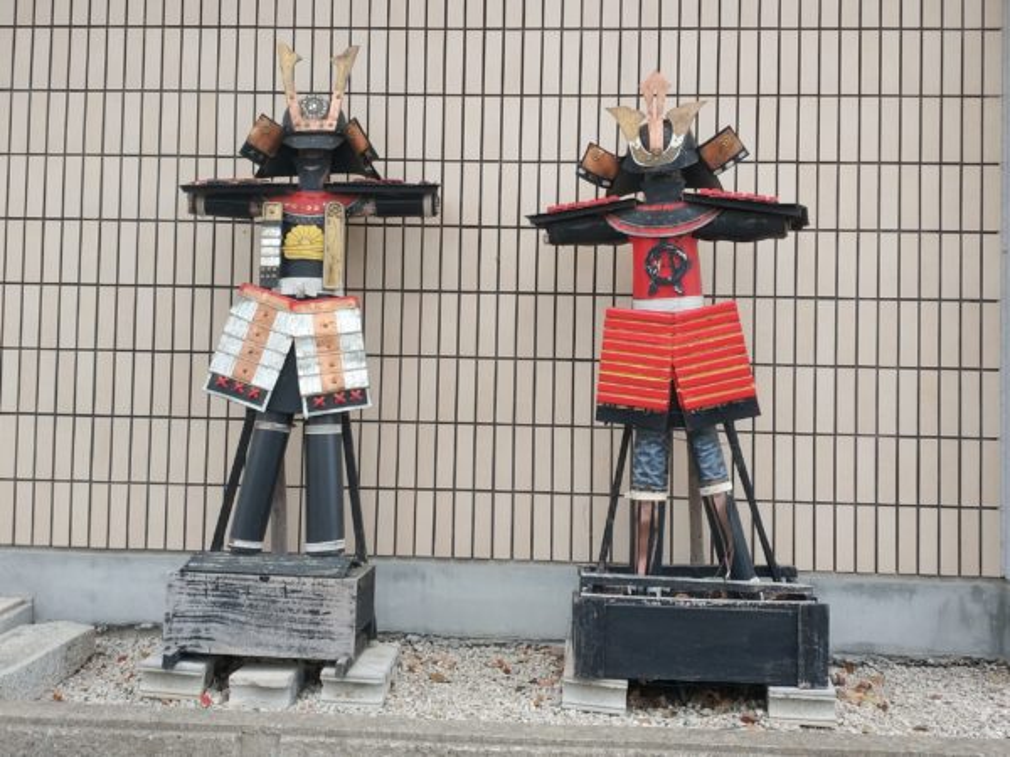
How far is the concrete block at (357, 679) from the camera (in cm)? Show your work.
Edge pixels: (320, 673), (394, 673)
Physical size: about 22.9 cm
Apparent size = 394 - 320 = 74 px
Focal length: about 930 px
Depth = focal length * physical size / apparent size = 930 * 22.9 / 74 = 287.8 cm
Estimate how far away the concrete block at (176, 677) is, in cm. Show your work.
Edge pixels: (138, 669), (212, 678)
Physical size: about 22.9 cm
Apparent size = sqrt((212 - 138)^2 + (678 - 669)^2) = 75 px
Depth = focal length * physical size / apparent size = 930 * 22.9 / 75 = 284.0 cm
